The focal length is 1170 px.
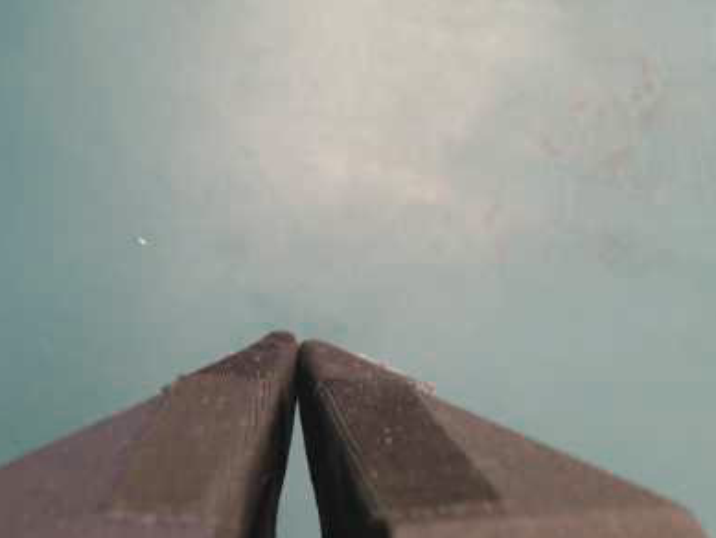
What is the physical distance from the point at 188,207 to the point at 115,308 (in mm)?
24

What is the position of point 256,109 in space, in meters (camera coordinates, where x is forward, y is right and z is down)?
(0.221, -0.019, -0.030)

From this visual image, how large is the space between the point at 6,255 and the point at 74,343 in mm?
21

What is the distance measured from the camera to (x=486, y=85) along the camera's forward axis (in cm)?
23.1

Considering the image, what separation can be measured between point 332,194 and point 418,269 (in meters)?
0.022

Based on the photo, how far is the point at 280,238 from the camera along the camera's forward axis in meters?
0.203

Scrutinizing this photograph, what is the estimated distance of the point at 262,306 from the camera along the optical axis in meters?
0.195

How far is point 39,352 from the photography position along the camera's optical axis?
0.607ft

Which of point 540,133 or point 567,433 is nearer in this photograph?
point 567,433

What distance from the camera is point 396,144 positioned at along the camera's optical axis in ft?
0.719

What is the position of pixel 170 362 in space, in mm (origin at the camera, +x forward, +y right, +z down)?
(187, -30, 15)

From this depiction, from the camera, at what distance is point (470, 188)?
0.703 feet

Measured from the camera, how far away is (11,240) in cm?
19.7

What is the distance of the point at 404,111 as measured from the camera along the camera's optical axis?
0.224 metres

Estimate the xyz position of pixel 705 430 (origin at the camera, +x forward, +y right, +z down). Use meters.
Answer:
(0.189, 0.055, 0.026)

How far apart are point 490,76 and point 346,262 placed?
0.179 ft

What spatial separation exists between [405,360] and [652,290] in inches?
1.81

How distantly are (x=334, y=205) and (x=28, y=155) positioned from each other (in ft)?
0.183

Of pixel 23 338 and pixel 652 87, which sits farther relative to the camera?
pixel 652 87

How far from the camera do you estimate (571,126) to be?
0.227 m
